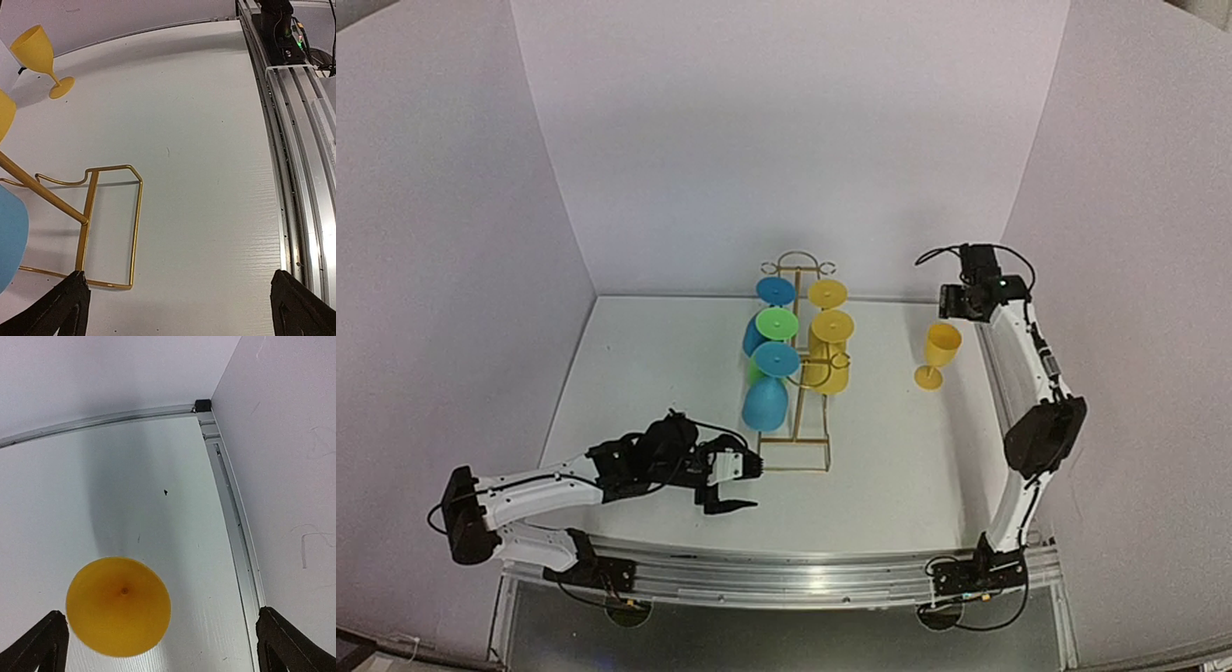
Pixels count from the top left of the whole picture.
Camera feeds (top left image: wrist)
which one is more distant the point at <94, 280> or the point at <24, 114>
The point at <24, 114>.
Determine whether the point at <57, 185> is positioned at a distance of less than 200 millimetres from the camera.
No.
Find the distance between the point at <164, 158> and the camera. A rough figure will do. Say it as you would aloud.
Three hundred fifty-one millimetres.
